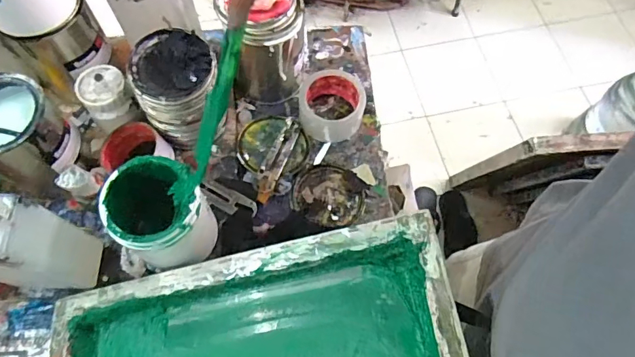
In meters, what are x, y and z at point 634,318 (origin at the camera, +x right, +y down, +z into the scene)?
(0.172, 0.076, 0.249)

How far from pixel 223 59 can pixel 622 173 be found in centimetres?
30.6

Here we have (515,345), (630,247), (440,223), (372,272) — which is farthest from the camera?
(440,223)

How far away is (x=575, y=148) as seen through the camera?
999 millimetres

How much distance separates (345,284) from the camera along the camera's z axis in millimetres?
496

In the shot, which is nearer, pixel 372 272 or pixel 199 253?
pixel 372 272

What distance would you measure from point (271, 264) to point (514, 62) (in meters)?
1.648

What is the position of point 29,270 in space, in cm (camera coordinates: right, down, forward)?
(-33.6, 10.7, 51.6)

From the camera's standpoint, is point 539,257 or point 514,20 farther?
point 514,20

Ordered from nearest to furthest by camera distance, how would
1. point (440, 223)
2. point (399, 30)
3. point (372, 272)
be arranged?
point (372, 272) → point (440, 223) → point (399, 30)

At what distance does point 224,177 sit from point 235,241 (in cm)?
9.3

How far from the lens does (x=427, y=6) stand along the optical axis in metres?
1.881

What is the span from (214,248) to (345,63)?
36.4 centimetres

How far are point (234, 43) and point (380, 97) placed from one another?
1.402 meters

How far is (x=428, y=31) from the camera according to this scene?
180.1cm

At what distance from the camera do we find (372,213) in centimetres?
63.0

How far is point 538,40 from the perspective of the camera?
1.820 metres

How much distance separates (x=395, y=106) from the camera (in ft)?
5.604

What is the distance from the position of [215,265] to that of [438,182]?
1.221 metres

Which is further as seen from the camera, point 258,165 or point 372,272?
point 258,165

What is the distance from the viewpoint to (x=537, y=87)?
1777mm

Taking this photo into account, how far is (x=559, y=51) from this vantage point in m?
1.810

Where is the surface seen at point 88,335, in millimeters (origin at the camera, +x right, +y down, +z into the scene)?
(-267, 184, 520)
